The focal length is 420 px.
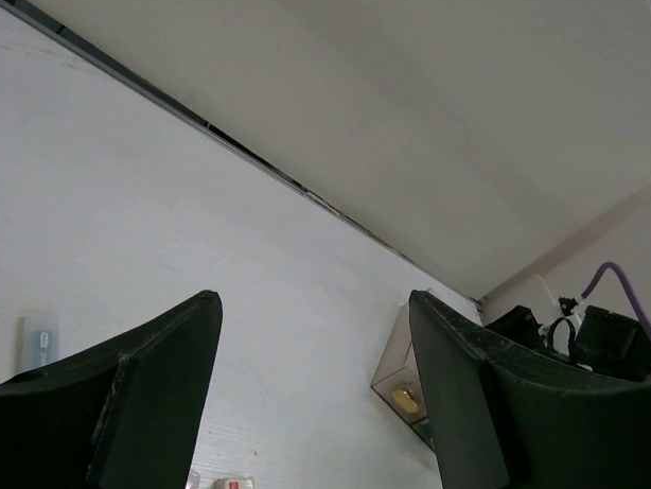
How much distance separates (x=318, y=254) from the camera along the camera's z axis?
66.2 cm

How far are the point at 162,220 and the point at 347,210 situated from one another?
403 mm

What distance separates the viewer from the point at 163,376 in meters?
0.098

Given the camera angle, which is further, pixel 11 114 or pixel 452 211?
pixel 452 211

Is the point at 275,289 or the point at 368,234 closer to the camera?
the point at 275,289

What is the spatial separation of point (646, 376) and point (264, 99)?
59.1cm

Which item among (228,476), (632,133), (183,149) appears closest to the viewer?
(228,476)

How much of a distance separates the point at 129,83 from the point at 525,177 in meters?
0.691

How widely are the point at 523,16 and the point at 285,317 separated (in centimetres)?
53.2

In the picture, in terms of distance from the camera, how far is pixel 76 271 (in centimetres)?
38.0

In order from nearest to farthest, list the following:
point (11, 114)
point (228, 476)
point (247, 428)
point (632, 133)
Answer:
point (228, 476) < point (247, 428) < point (11, 114) < point (632, 133)

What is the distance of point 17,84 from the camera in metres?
0.461

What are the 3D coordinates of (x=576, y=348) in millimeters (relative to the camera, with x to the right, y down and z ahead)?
(255, 106, 413)

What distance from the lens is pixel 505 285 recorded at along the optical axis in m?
1.005

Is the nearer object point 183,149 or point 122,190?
point 122,190

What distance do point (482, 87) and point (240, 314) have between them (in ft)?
1.667

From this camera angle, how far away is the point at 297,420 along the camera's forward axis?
44.7cm

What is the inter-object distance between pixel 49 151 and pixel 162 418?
44.5cm

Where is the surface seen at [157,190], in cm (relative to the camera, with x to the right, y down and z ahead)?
(-20.4, -6.6, 50.7)

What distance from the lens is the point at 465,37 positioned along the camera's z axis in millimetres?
597

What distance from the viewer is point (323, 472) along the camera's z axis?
0.429m

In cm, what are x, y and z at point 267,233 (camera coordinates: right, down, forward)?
(-8.4, -1.5, 60.4)

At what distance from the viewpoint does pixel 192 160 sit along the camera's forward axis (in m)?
0.586
